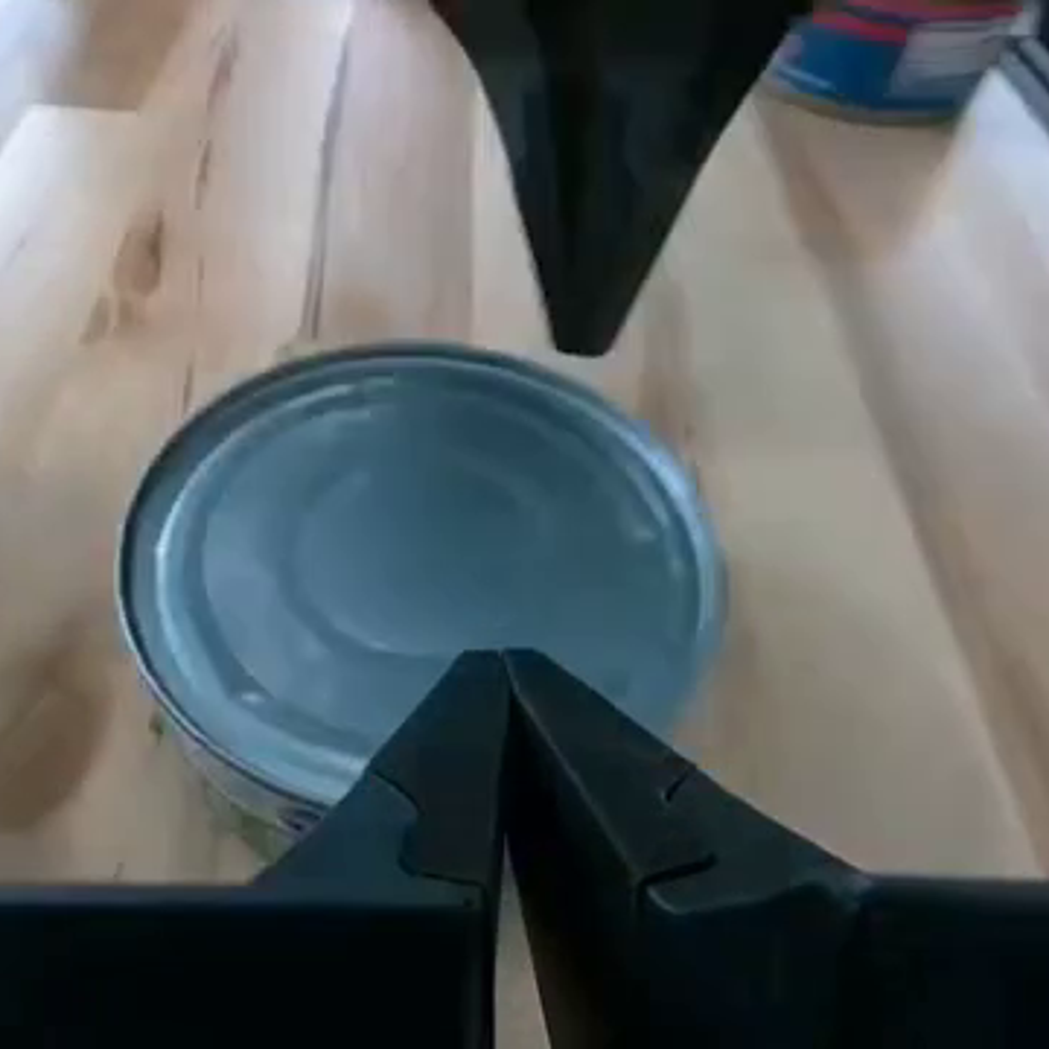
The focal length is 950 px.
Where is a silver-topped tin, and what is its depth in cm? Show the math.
Location: (406, 508)
Endpoints: (130, 642), (693, 490)
Size in the image = sqrt((693 - 130)^2 + (642 - 490)^2) = 583 px
Physical size: about 8.2 cm
Depth = focal length * physical size / size in the image = 950 * 8.2 / 583 = 13.4 cm
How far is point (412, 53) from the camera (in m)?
0.31
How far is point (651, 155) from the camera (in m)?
0.17
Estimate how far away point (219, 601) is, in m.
0.13
